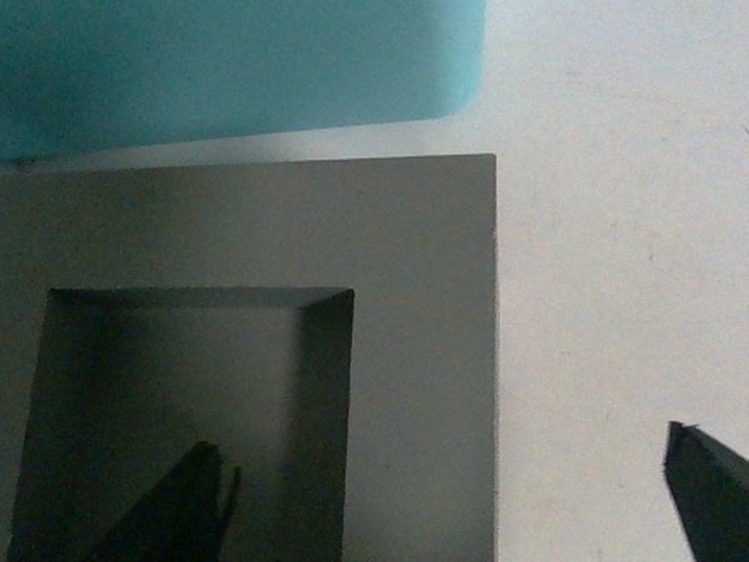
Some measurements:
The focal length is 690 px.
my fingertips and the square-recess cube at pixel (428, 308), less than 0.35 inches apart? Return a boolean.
false

